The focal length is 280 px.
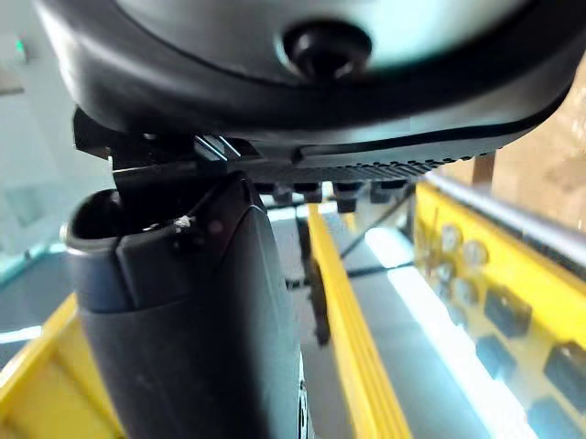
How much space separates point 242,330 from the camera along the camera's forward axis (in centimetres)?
6.1

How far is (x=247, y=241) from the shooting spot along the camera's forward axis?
2.60 inches

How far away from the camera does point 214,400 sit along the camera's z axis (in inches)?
2.25

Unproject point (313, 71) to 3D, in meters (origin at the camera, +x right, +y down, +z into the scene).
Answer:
(0.003, -0.028, 0.051)

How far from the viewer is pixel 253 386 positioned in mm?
63

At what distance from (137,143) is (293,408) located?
8.3 centimetres

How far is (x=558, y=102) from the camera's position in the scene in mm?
64

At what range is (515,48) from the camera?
0.049 m

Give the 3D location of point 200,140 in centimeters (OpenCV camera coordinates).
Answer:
(-2.5, -2.1, 6.9)

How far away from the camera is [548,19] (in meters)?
0.046

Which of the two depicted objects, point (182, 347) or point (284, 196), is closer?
point (182, 347)

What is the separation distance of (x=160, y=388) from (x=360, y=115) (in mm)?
66

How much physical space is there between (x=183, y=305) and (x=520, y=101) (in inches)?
3.16

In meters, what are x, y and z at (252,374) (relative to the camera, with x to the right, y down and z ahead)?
(-0.011, 0.034, 0.063)

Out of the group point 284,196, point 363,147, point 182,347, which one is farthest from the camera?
point 284,196

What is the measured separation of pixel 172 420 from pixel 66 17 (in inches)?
3.03

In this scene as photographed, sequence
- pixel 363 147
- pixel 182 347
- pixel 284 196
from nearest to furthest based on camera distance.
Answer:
pixel 182 347
pixel 363 147
pixel 284 196

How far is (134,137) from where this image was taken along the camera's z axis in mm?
66

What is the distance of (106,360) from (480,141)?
97mm

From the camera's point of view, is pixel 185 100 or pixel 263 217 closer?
pixel 185 100

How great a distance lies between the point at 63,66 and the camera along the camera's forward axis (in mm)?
54

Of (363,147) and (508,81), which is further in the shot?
(363,147)
